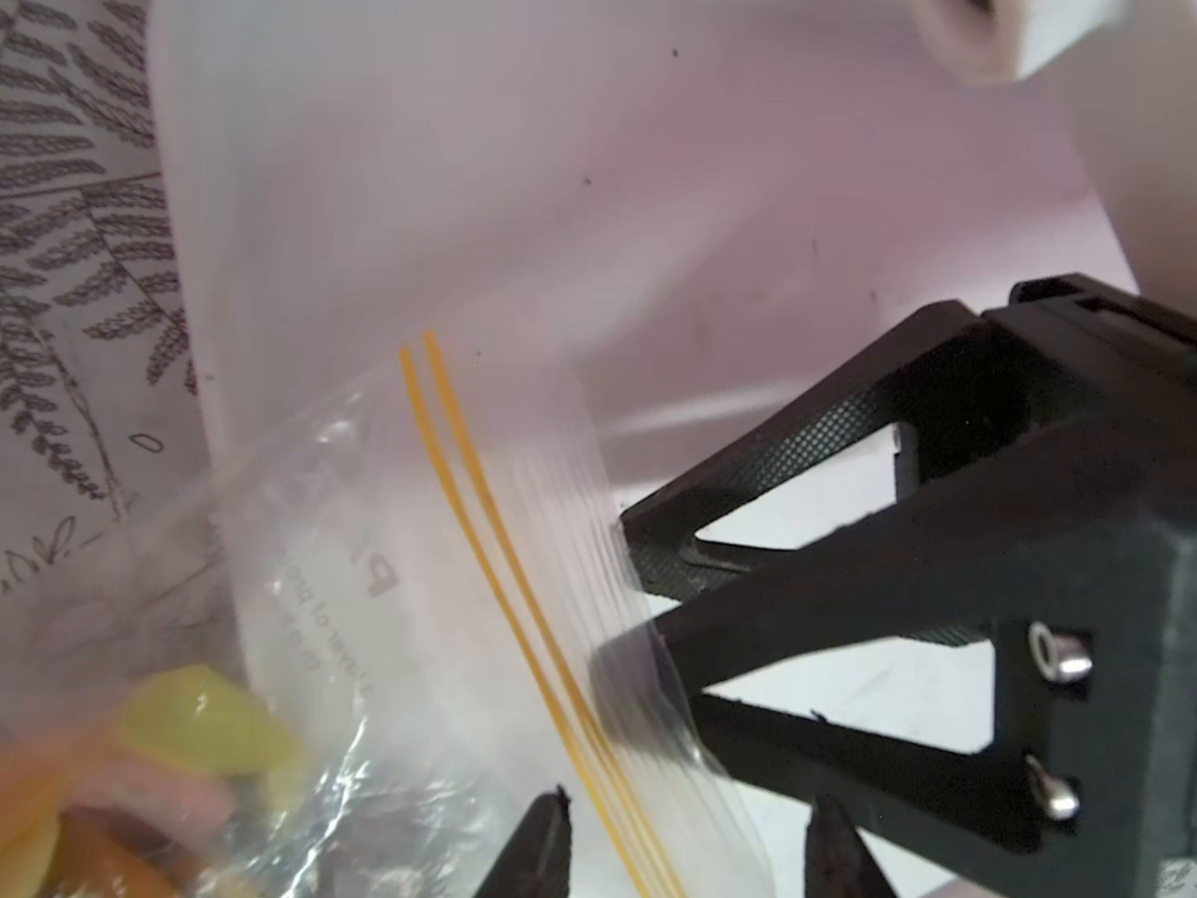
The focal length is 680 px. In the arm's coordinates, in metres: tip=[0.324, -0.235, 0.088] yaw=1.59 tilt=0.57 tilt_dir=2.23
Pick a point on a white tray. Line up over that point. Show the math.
White tray: at (465, 82)
Where the gripper would land: (556, 631)
Offset right in the picture ≈ -0.015 m
Offset up in the picture ≈ 0.109 m
Picture right, in the arm's axes = (cos(yaw), sin(yaw)) = (cos(1.59), sin(1.59)) = (-0.019, 1.000)
Picture up, in the arm's axes = (-sin(yaw), cos(yaw)) = (-1.000, -0.019)
Move = offset right · picture right + offset up · picture up = -0.015 · (-0.019, 1.000) + 0.109 · (-1.000, -0.019) = (-0.109, -0.017) m
Goal = tip + move = (0.324, -0.235) + (-0.109, -0.017) = (0.215, -0.252) m
Distance to move = √((-0.109)² + (-0.017)²) = 0.110 m
Already lined up (within 0.02 m)? 0.110 ≥ 0.02, so no
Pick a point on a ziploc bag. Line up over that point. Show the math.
Ziploc bag: at (195, 785)
Where the gripper would land: (556, 631)
Offset right in the picture ≈ -0.069 m
Offset up in the picture ≈ -0.015 m
Picture right, in the arm's axes = (cos(yaw), sin(yaw)) = (cos(1.59), sin(1.59)) = (-0.019, 1.000)
Picture up, in the arm's axes = (-sin(yaw), cos(yaw)) = (-1.000, -0.019)
Move = offset right · picture right + offset up · picture up = -0.069 · (-0.019, 1.000) + (-0.015) · (-1.000, -0.019) = (0.016, -0.069) m
Goal = tip + move = (0.324, -0.235) + (0.016, -0.069) = (0.340, -0.304) m
Distance to move = √(0.016² + (-0.069)²) = 0.071 m
Already lined up (within 0.02 m)? 0.071 ≥ 0.02, so no
